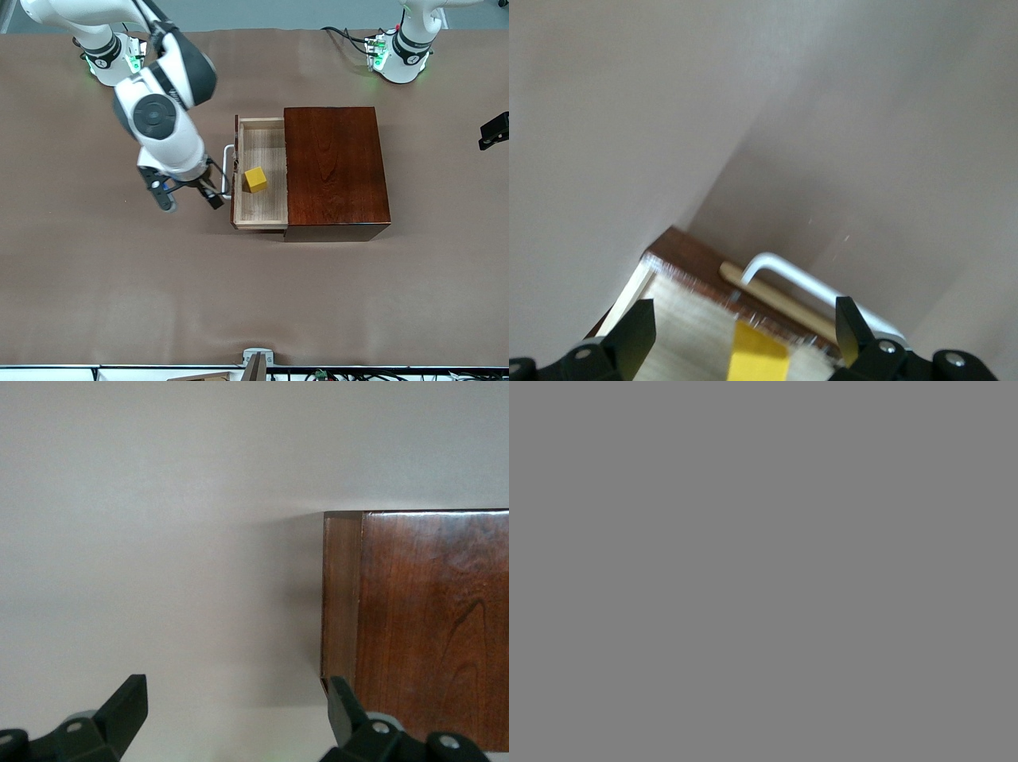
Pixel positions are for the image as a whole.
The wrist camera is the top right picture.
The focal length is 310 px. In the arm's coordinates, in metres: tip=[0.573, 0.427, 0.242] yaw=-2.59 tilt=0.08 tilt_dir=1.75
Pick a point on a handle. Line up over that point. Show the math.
Handle: at (798, 275)
Going straight down, the gripper lands at: (760, 202)
Gap right in the picture: about 0.037 m
Gap up in the picture: about -0.033 m
Picture right, in the arm's axes = (cos(yaw), sin(yaw)) = (cos(-2.59), sin(-2.59)) = (-0.852, -0.524)
Picture up, in the arm's axes = (-sin(yaw), cos(yaw)) = (0.524, -0.852)
Move = gap right * picture right + gap up * picture up = 0.037 * (-0.852, -0.524) + (-0.033) * (0.524, -0.852) = (-0.049, 0.009) m
Target = tip + move = (0.573, 0.427) + (-0.049, 0.009) = (0.524, 0.436) m
Length of the move = sqrt((-0.049)^2 + 0.009^2) = 0.050 m
Already lined up (within 0.02 m)? 0.050 >= 0.02, so no
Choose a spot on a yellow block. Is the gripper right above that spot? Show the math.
Yellow block: at (757, 357)
Going straight down, the gripper lands at: (760, 202)
Gap right in the picture: about 0.002 m
Gap up in the picture: about -0.095 m
Picture right, in the arm's axes = (cos(yaw), sin(yaw)) = (cos(-2.59), sin(-2.59)) = (-0.852, -0.524)
Picture up, in the arm's axes = (-sin(yaw), cos(yaw)) = (0.524, -0.852)
Move = gap right * picture right + gap up * picture up = 0.002 * (-0.852, -0.524) + (-0.095) * (0.524, -0.852) = (-0.051, 0.080) m
Target = tip + move = (0.573, 0.427) + (-0.051, 0.080) = (0.522, 0.507) m
Length of the move = sqrt((-0.051)^2 + 0.080^2) = 0.095 m
Lined up (within 0.02 m)? 0.095 >= 0.02, so no
